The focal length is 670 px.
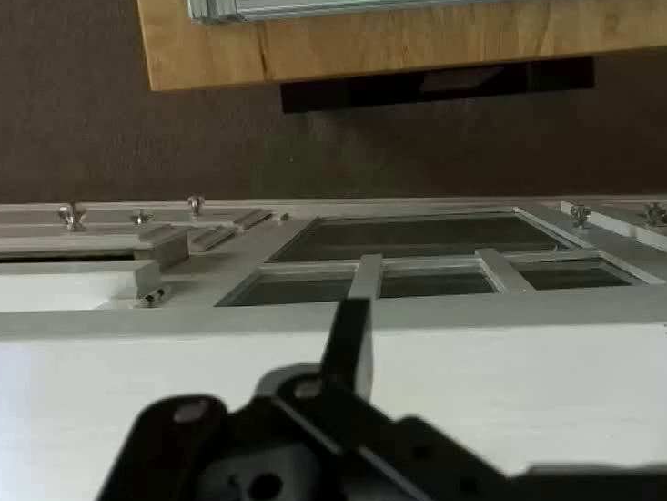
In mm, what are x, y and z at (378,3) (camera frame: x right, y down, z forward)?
(37, -202, 542)

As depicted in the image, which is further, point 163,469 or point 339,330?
point 339,330

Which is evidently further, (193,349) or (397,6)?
(397,6)

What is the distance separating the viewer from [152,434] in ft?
0.353

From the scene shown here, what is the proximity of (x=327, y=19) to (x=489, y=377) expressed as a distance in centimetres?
34.7

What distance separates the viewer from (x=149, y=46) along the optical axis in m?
0.596

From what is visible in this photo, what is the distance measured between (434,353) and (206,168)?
46.12 inches

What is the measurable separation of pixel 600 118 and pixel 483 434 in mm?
1137

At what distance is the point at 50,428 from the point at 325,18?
373mm

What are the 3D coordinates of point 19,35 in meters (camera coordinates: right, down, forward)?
(-0.648, -0.450, 1.494)

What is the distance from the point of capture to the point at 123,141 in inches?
58.91

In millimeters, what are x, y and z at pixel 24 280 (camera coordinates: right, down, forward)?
(-264, 25, 624)

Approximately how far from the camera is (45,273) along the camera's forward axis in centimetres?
62.9

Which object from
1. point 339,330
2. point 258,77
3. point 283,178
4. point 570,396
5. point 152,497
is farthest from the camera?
point 283,178

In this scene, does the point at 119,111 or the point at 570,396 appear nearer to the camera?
the point at 570,396

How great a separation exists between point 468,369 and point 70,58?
1.355 meters

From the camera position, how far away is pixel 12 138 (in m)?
1.529

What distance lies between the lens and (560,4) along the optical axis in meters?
0.549

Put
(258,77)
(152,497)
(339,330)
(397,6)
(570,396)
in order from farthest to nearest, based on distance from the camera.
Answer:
(258,77)
(397,6)
(570,396)
(339,330)
(152,497)

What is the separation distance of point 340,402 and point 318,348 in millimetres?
274

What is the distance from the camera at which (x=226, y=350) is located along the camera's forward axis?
0.391 metres

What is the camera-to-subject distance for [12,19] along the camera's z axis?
1490 mm

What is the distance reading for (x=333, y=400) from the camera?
0.373 feet
